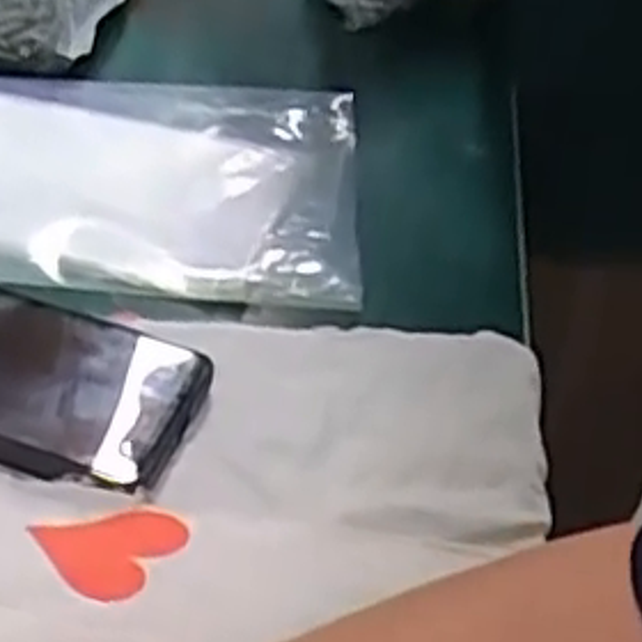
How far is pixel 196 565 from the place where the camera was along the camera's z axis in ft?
1.268

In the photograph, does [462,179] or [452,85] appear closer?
[462,179]

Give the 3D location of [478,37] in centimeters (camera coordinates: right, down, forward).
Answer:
(9.9, -17.9, 81.1)

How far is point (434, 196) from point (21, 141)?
194mm

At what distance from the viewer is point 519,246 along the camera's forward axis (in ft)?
1.942

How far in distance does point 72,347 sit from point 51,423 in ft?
0.128

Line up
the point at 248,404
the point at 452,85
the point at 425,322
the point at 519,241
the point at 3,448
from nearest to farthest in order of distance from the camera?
the point at 3,448 → the point at 248,404 → the point at 425,322 → the point at 519,241 → the point at 452,85

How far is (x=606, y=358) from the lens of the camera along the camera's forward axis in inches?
32.37

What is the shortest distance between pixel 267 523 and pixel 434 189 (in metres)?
0.254

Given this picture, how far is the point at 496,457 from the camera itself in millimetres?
447

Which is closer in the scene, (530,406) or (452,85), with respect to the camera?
(530,406)

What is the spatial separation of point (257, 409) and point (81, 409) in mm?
65

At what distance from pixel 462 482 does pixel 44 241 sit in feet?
0.671

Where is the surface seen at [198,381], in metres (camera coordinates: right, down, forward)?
(-0.043, 0.021, 0.454)

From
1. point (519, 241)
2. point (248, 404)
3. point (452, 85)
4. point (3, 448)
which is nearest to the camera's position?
point (3, 448)

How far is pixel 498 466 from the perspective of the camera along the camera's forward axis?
444 millimetres

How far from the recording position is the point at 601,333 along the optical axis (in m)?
0.808

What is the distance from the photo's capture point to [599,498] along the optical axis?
88.3 cm

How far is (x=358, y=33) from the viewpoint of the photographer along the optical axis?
2.602 ft

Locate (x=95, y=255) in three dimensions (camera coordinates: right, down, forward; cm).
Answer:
(-9.3, -2.7, 52.3)

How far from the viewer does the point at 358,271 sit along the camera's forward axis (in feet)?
1.741

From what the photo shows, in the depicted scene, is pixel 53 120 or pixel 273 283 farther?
pixel 53 120

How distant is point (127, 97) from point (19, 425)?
269mm
